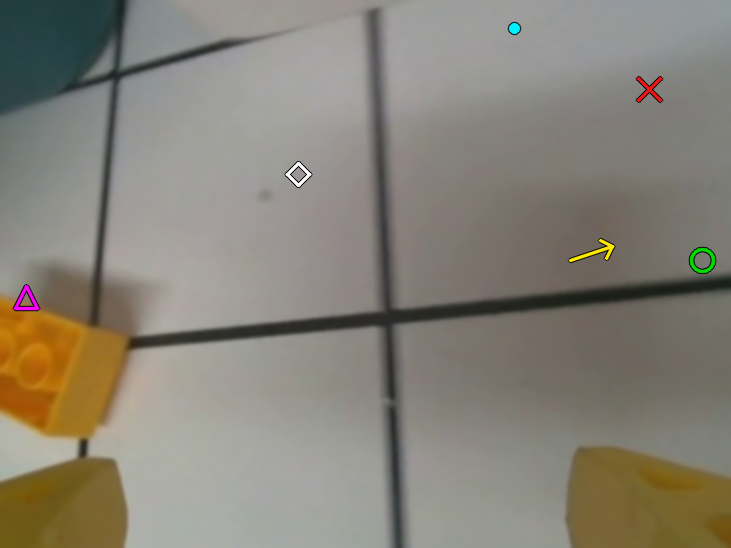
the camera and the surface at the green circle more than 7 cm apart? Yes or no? Yes
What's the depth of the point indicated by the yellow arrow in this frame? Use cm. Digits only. 16.7
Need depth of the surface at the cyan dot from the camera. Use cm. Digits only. 18.9
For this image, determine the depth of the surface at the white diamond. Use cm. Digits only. 20.2
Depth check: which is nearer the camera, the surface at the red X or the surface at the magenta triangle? surface at the red X
